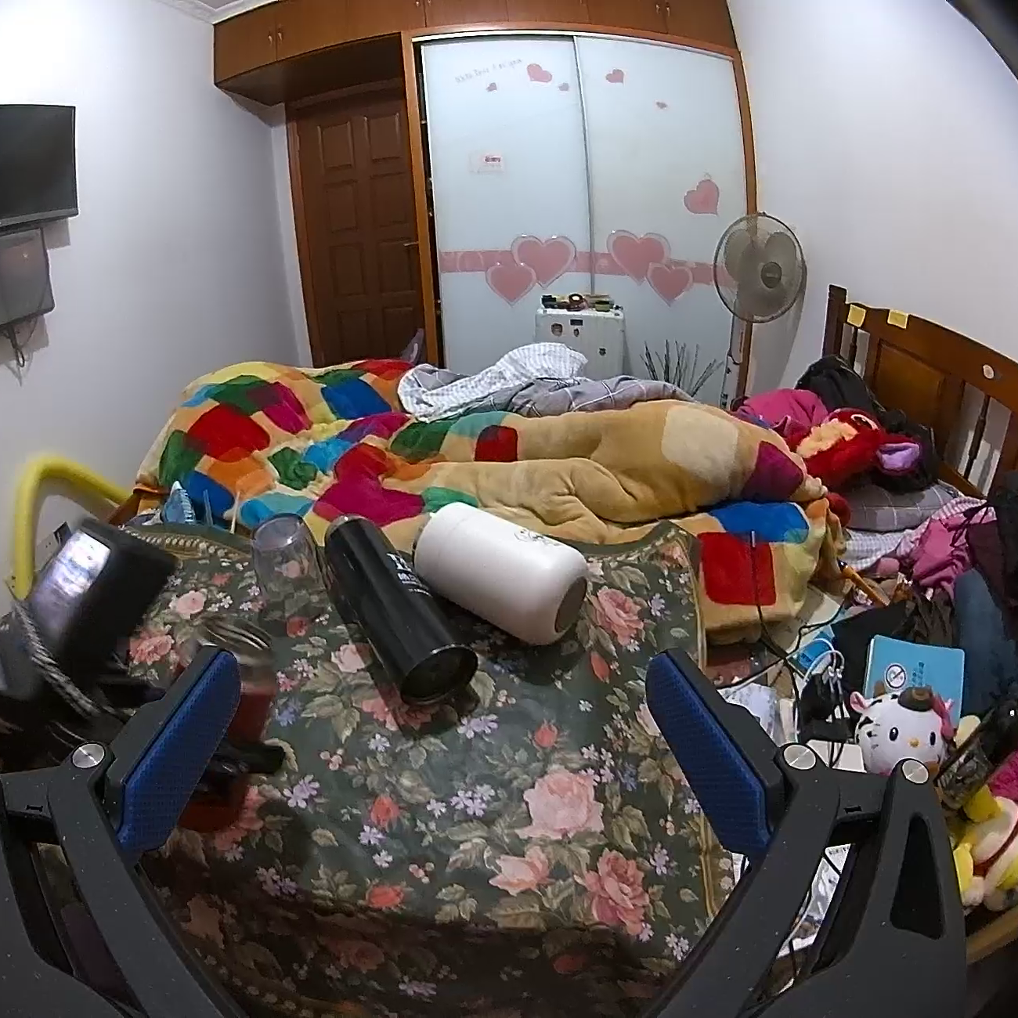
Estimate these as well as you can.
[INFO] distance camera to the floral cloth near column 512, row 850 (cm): 24.9
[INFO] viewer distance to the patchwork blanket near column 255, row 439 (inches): 36.1
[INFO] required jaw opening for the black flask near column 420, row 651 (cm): 6.0
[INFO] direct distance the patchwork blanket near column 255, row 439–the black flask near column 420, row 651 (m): 0.734
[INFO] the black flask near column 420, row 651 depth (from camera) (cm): 32.4
